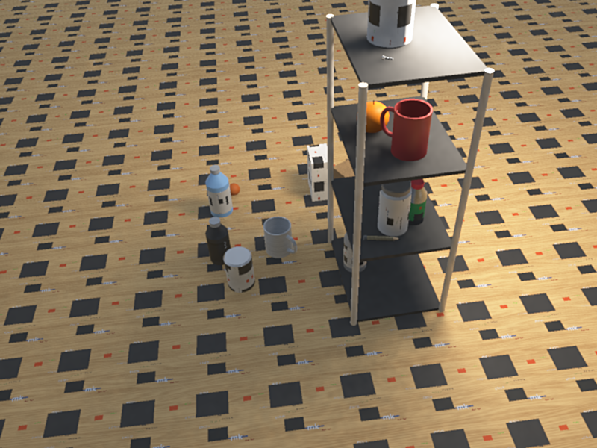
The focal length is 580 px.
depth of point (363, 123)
106 cm
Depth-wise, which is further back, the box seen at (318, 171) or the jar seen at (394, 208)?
the box
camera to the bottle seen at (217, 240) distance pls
158 cm
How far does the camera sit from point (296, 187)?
189 cm
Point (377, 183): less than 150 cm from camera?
yes
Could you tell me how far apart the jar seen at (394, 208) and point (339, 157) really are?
73 cm
